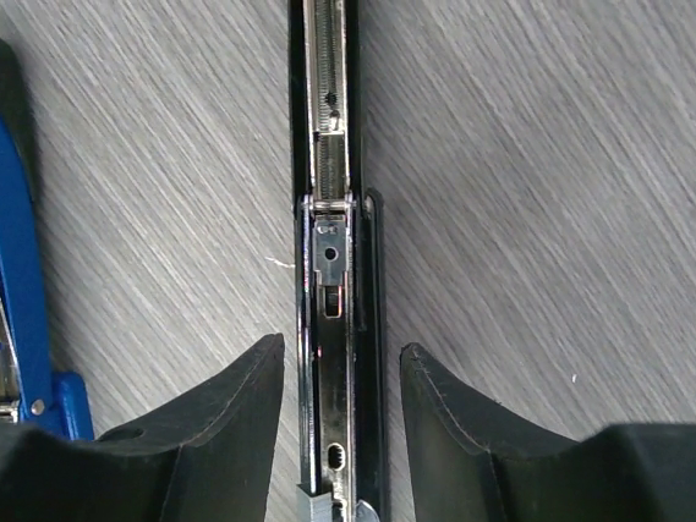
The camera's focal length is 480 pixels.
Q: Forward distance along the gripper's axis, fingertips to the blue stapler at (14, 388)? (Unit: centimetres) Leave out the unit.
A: 0.6
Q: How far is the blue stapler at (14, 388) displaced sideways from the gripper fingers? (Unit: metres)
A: 0.126 left
